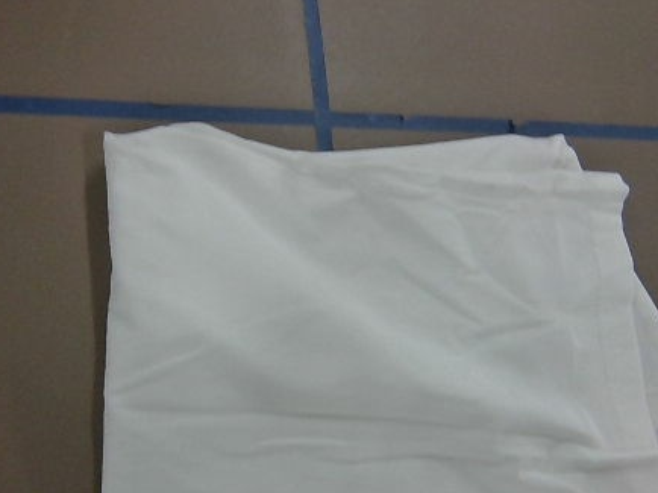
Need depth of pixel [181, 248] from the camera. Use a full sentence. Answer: The camera sees pixel [181, 248] at a depth of 378 millimeters.
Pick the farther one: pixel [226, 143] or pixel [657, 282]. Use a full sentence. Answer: Depth comparison of pixel [226, 143] and pixel [657, 282]: the farther is pixel [657, 282].
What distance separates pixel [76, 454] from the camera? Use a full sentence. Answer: In camera coordinates, pixel [76, 454] has a depth of 334 millimeters.
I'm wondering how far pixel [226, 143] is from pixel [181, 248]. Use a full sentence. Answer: The estimated distance from pixel [226, 143] to pixel [181, 248] is 68 millimeters.
